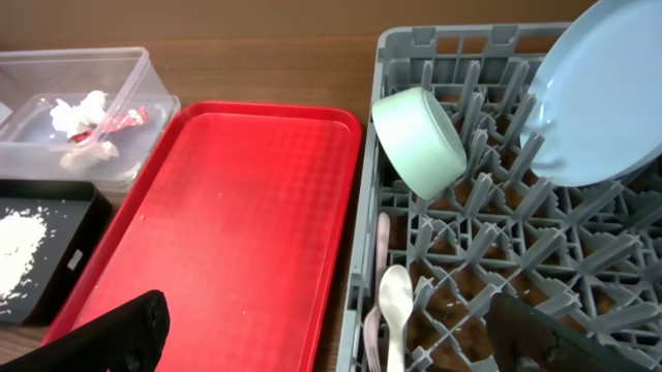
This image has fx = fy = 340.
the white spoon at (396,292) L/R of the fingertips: right
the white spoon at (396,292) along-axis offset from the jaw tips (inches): 7
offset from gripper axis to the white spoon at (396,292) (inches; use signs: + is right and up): (2, -6)
